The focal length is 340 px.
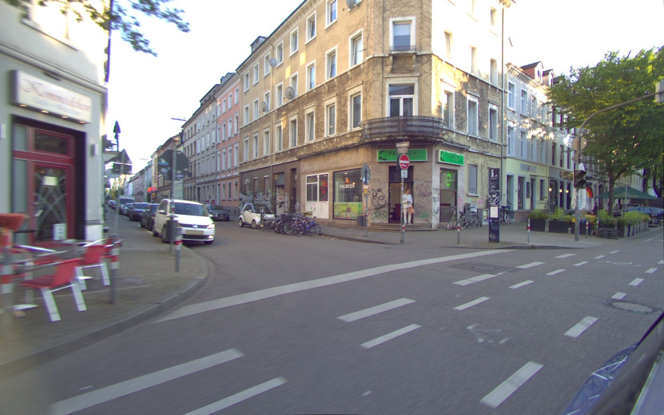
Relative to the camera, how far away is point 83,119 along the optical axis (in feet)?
30.3

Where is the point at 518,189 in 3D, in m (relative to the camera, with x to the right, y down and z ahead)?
(13.70, -0.97, 24.64)

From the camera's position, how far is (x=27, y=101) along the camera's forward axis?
7.76m

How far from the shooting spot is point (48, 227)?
33.3ft

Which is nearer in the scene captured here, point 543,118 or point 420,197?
point 420,197

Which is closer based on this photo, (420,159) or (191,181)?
(420,159)

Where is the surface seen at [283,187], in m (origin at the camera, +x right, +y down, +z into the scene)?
(-3.76, -1.25, 28.91)

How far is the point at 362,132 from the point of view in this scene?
18053 mm

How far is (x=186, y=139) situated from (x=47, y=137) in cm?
5013

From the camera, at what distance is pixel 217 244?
512 inches

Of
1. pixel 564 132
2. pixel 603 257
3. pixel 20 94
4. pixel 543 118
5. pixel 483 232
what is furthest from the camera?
pixel 564 132

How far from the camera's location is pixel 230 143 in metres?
37.6

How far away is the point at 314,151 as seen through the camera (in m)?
22.0

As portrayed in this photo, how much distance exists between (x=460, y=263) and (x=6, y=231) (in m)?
10.2

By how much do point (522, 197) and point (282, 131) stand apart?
18.8 m

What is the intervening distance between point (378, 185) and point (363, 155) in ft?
5.91

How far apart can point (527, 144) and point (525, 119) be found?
1.88 metres

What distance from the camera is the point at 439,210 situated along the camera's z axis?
58.1 ft

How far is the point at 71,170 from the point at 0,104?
92.8 inches

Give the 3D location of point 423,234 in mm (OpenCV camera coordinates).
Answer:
(4328, 1358, 15443)

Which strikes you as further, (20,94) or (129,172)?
(129,172)

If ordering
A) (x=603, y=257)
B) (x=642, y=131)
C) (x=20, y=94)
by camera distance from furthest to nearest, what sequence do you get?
(x=642, y=131)
(x=603, y=257)
(x=20, y=94)

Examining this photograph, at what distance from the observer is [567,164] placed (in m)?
31.7
